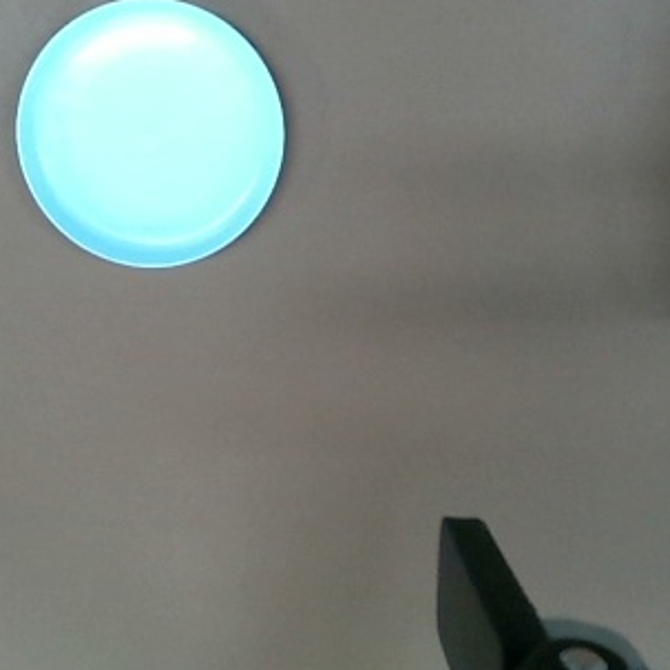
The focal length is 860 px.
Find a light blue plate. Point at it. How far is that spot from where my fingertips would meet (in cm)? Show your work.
Where the fingertips would meet: pixel (185, 565), depth ~ 16.4 cm
Light blue plate: pixel (151, 127), depth ~ 60.0 cm
Ahead = object depth - fingertip depth = 60.0 - 16.4 = 43.6 cm
Right of the fingertips ~ -5.1 cm
Down from the fingertips ~ -14.2 cm
Distance = sqrt(ahead**2 + right**2 + down**2) = sqrt(43.6**2 + (-5.1)**2 + (-14.2)**2) = 46.1 cm
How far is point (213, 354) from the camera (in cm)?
64.1
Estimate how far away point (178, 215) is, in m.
0.613
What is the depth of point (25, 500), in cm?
67.4
